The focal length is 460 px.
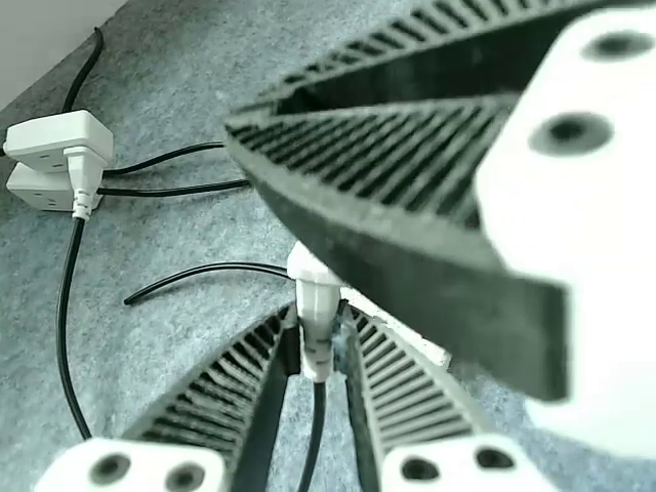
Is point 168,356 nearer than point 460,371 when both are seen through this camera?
No

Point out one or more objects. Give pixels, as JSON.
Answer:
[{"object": "black cord", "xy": [317, 415]}]

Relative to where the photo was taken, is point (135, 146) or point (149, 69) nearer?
point (135, 146)

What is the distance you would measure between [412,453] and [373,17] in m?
0.314

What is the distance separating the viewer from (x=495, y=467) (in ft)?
0.241

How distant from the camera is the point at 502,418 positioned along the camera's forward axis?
0.188 meters

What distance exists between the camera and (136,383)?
23.2cm

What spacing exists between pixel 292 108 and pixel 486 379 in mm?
158

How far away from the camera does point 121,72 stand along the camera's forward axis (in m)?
0.364

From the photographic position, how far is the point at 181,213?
27.9 centimetres

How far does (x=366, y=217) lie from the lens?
0.156 feet

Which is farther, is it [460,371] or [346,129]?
[460,371]

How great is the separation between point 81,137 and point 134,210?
2.10 inches

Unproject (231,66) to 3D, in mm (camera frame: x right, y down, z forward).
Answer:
(-70, -130, 335)

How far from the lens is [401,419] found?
0.279ft

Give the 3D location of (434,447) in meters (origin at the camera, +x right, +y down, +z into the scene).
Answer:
(0.017, 0.032, 0.075)

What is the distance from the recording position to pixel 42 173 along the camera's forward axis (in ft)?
0.931

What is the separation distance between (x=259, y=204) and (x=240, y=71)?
0.392 feet
